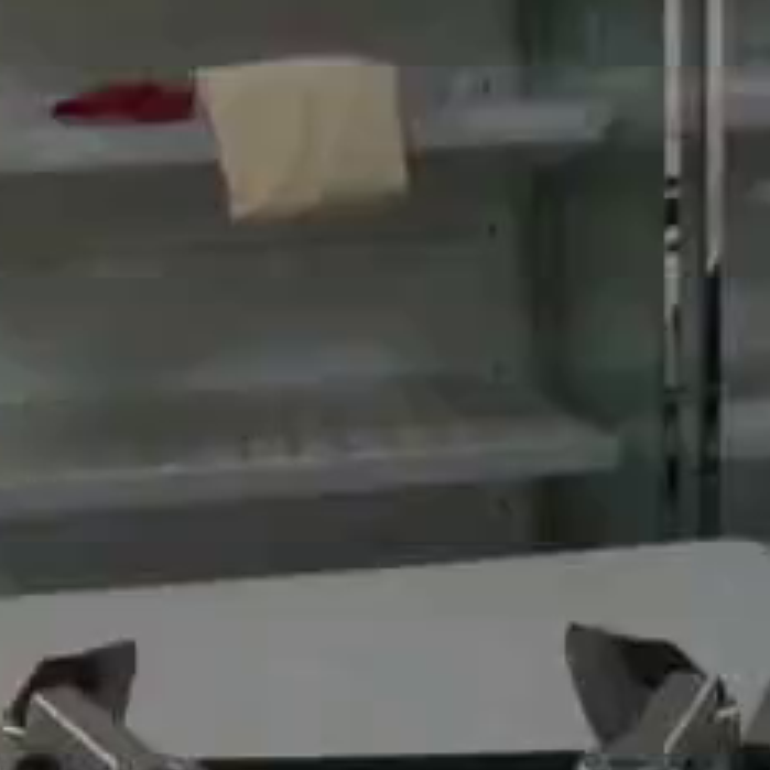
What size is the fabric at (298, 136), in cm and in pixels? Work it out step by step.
Actual size ≈ 19.3 cm
Edges: (218, 146), (402, 125)
Size in pixels = √((402 − 218)² + (146 − 125)²) = 185 px
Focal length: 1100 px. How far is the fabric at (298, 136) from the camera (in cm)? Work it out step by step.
Distance from the camera = focal length × actual size / size in pixels = 1100 × 19.3 / 185 = 114.8 cm
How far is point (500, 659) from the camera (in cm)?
52.9
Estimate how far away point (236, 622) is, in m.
0.596
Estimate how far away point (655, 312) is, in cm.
113.1
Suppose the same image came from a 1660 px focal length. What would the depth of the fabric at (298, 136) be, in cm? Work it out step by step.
Distance from the camera = focal length × actual size / size in pixels = 1660 × 19.3 / 185 = 173.2 cm
